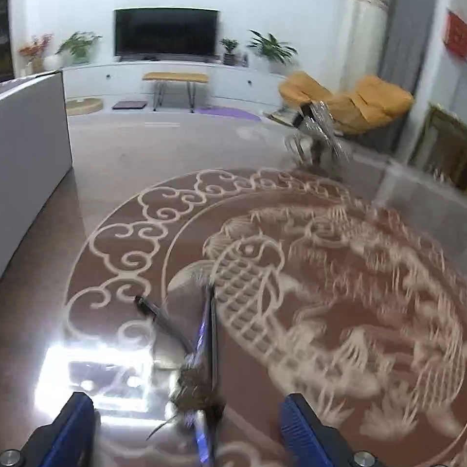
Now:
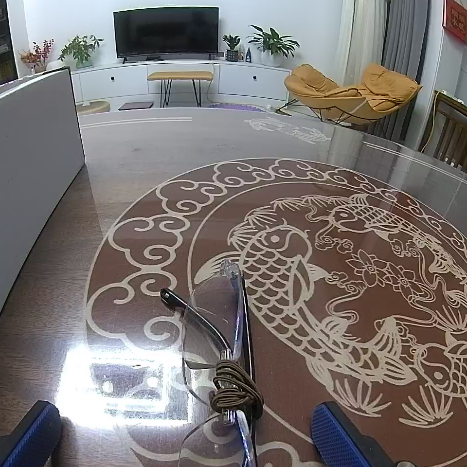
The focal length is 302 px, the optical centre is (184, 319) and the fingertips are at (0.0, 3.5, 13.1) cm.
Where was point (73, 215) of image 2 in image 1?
[57, 219]
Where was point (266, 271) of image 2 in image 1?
[238, 280]
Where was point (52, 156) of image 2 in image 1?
[40, 161]
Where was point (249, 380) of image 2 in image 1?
[212, 384]
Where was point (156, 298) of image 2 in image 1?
[131, 304]
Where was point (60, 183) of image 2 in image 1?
[47, 188]
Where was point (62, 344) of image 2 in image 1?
[41, 344]
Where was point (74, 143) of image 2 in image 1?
[62, 146]
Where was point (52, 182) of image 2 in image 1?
[39, 185]
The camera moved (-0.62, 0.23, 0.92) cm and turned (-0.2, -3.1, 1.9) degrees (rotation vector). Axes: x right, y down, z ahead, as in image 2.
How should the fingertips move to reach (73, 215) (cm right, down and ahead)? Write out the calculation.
In image 1: (57, 219)
Lens distortion: too large to triangulate
Estimated depth: about 20.3 cm
Right of the camera: about -8.3 cm
Down from the camera: about -7.8 cm
Offset = (right, down, depth) - fingertips = (-8.3, -7.8, 20.3) - (0.0, 3.5, 13.1) = (-8.3, -11.3, 7.2) cm
Between the fingers? no
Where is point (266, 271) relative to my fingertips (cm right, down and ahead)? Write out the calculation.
In image 1: (238, 280)
Lens distortion: too large to triangulate
Estimated depth: about 16.7 cm
Right of the camera: about 4.7 cm
Down from the camera: about -2.8 cm
Offset = (right, down, depth) - fingertips = (4.7, -2.8, 16.7) - (0.0, 3.5, 13.1) = (4.7, -6.3, 3.6) cm
Between the fingers? no
